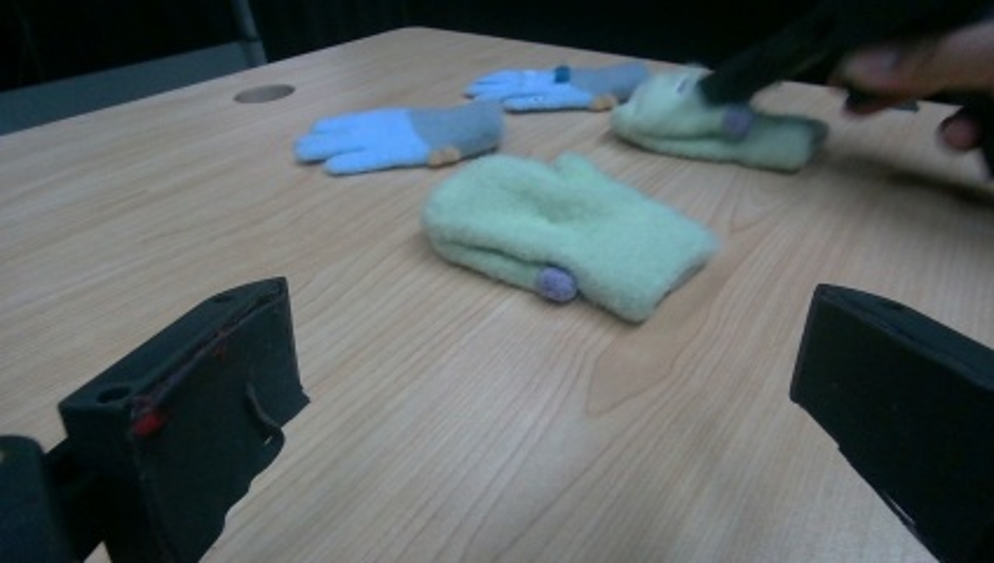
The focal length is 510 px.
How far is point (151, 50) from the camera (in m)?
1.346
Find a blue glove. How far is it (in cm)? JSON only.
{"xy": [392, 137], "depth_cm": 31.3}
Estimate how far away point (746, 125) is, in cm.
27.8
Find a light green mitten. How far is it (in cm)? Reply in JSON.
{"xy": [549, 228], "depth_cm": 20.4}
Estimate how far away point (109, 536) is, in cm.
6.1
